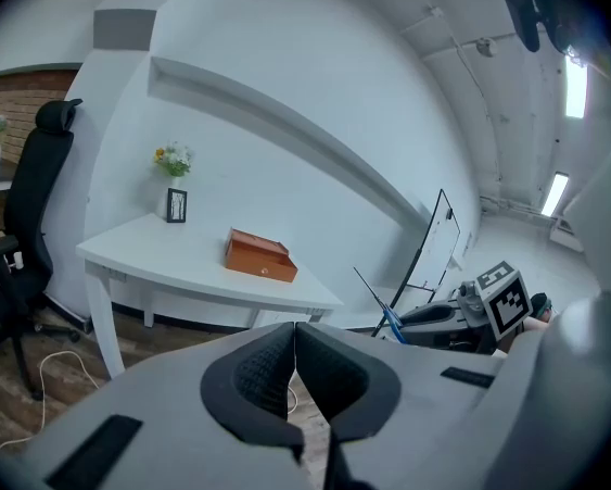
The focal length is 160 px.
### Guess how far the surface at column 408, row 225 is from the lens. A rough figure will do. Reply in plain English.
Around 2.0 m.

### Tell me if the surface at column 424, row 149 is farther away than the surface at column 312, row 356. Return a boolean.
True

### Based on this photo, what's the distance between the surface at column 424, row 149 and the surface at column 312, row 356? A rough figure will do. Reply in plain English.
My estimate is 2.3 m.

